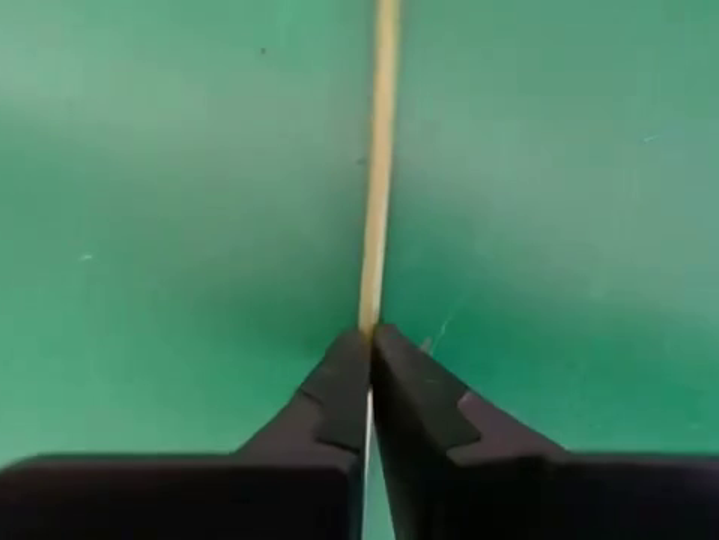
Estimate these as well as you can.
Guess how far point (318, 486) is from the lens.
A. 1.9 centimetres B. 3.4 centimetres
B
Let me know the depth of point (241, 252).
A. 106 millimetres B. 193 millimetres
A
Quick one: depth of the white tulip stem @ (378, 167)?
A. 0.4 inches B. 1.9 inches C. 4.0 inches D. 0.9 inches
C
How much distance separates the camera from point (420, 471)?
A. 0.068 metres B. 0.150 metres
A
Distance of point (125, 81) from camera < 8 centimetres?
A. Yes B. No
B
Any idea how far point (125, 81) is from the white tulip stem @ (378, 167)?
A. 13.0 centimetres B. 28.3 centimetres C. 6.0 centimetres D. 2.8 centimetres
C
